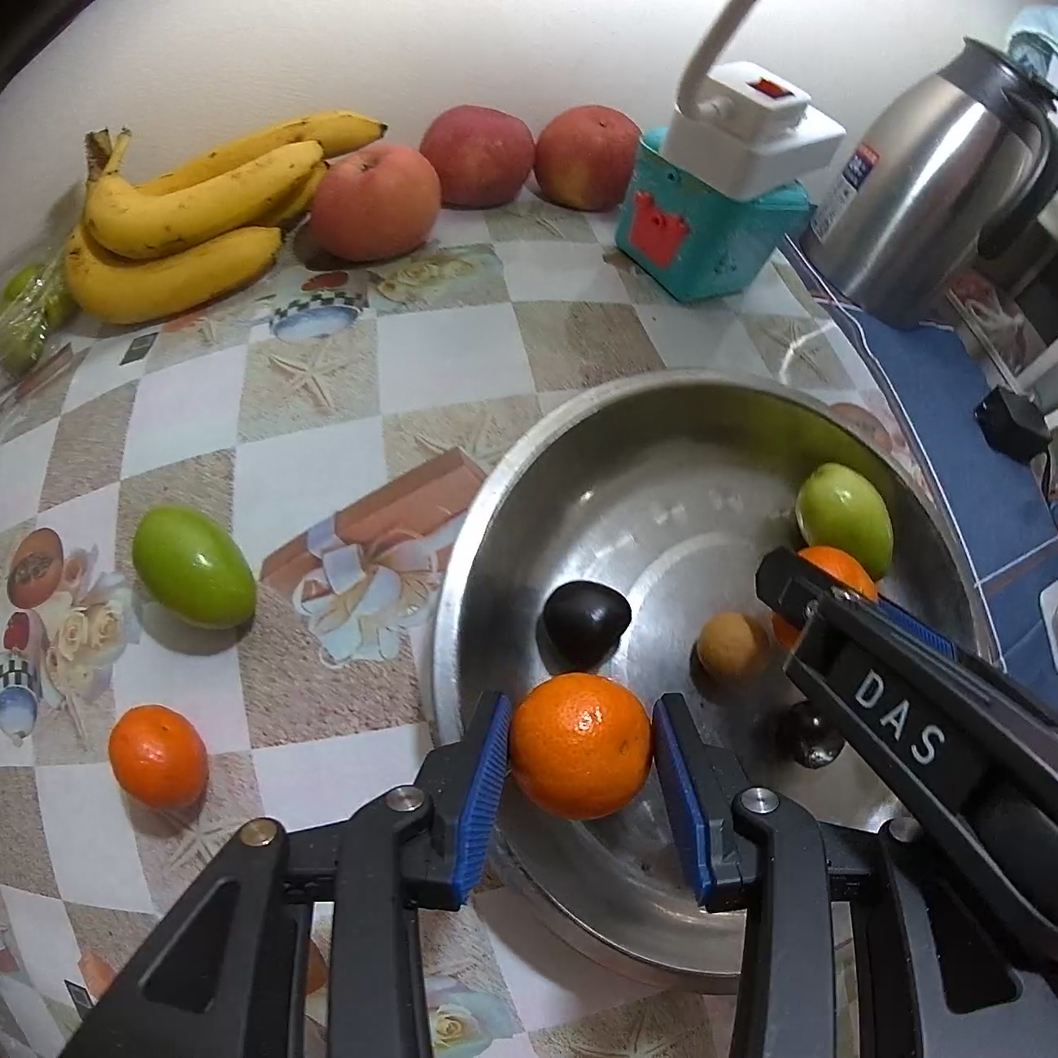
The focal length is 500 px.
Someone told to hand over the left one of the green mango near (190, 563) and the dark cherry near (583, 615), as seen in this photo, gives the green mango. Was that wrong? Answer: no
Of two statements, 'the green mango is left of the centre' and 'the green mango is right of the centre', which is true, the first or the second? Answer: the first
